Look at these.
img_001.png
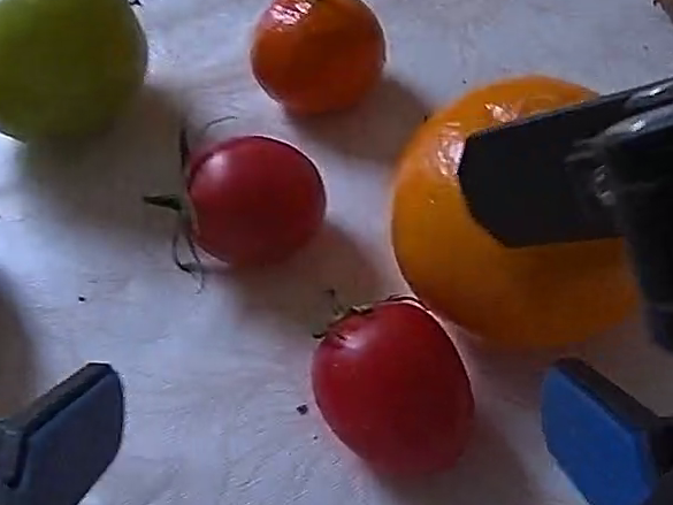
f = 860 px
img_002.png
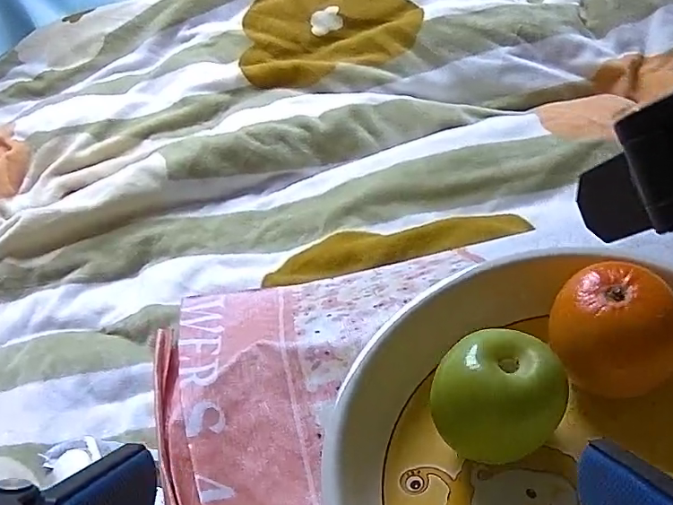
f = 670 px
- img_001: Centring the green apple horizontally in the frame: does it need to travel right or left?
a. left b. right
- b.
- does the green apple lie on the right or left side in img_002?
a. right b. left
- a.
